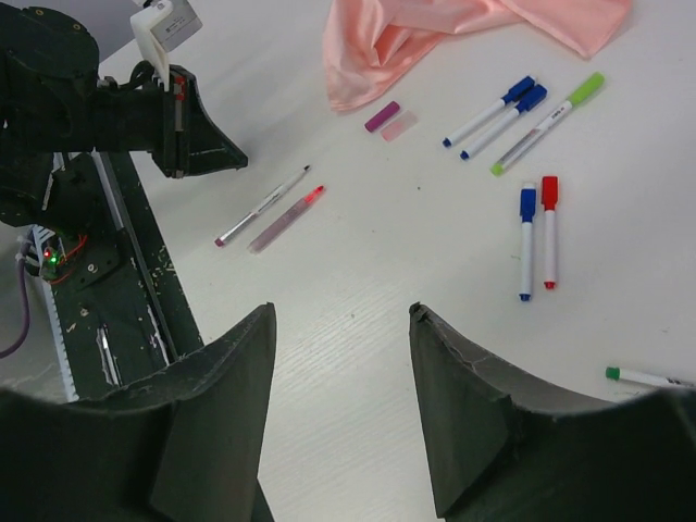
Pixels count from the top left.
How much distance lies between the surface at x=380, y=36 and the surface at x=60, y=70, point to point? Give it in m. 0.30
How much distance lies between the surface at x=439, y=347 and the surface at x=75, y=285, point to point? Give it in m. 0.54
How much distance lies between the surface at x=502, y=335 and the surface at x=175, y=477, point to point? Give it in m. 0.34
When you look at this picture and think about how far things are from the camera, which would you say is nearer, the surface at x=380, y=36 or the surface at x=502, y=335? surface at x=502, y=335
